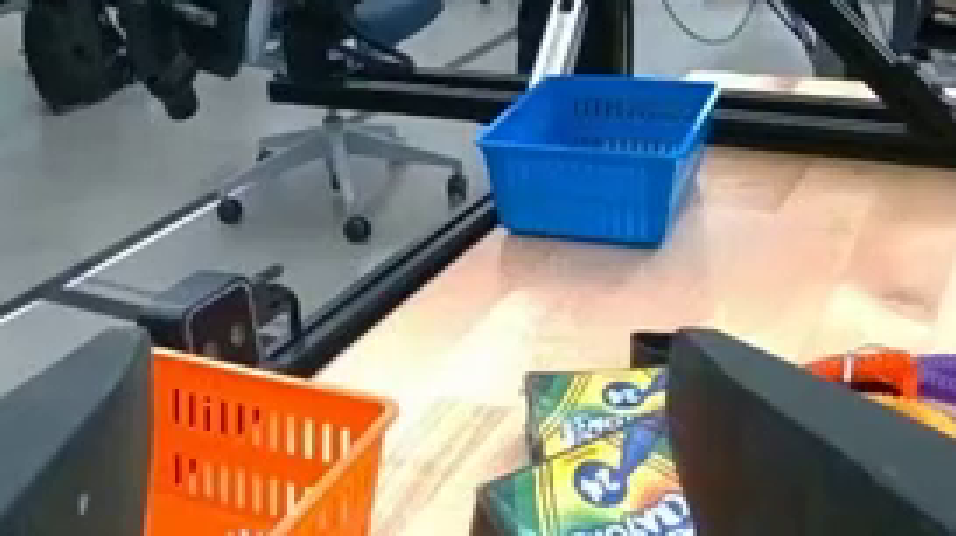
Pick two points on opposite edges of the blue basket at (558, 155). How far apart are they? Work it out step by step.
Physical span ≈ 11.0 cm
Opposite edges: (483, 151), (693, 165)
Apparent span = √((693 − 483)² + (165 − 151)²) = 210 px
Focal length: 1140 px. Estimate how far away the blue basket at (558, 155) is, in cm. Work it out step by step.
Depth = focal length × physical span / apparent span = 1140 × 11.0 / 210 = 59.7 cm
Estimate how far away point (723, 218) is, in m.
0.643
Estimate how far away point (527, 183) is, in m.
0.624
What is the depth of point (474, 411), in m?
0.471
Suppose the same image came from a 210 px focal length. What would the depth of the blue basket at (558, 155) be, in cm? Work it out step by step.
Depth = focal length × physical span / apparent span = 210 × 11.0 / 210 = 11.0 cm
